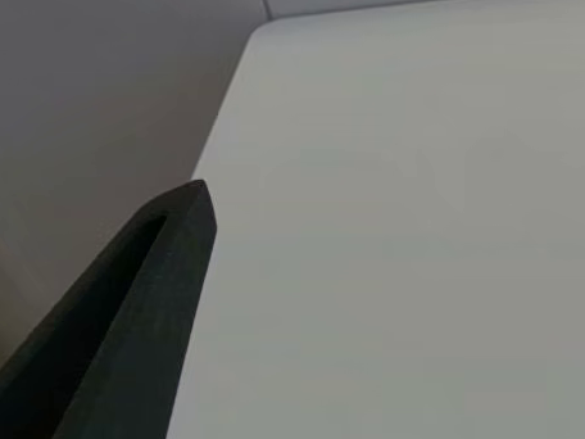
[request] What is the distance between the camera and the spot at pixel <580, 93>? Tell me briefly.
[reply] Approximately 59.0 cm.
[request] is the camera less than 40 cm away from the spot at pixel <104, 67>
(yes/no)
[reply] no
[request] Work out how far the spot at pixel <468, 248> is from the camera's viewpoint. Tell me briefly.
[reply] The camera is 49.8 cm from the spot at pixel <468, 248>.
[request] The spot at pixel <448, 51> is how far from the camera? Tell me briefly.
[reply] It's roughly 67.7 cm from the lens.
